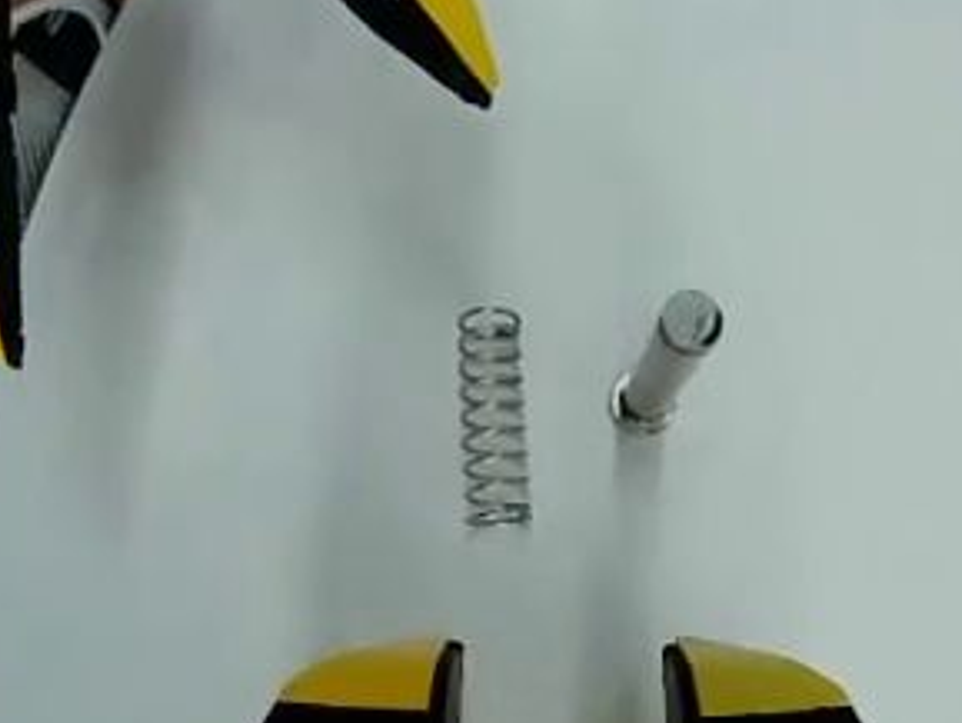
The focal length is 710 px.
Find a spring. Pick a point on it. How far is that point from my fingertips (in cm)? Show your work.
Where the fingertips would meet: pixel (554, 691), depth ≈ 12.5 cm
Spring: pixel (494, 411), depth ≈ 18.3 cm
Forward = object depth - fingertip depth = 18.3 - 12.5 = 5.8 cm
Right of the fingertips ≈ -1.4 cm
Down from the fingertips ≈ -5.1 cm
Distance = √(forward² + right² + down²) = √(5.8² + (-1.4)² + (-5.1)²) = 7.8 cm
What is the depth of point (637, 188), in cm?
21.0
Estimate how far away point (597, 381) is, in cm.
18.7
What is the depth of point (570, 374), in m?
0.187
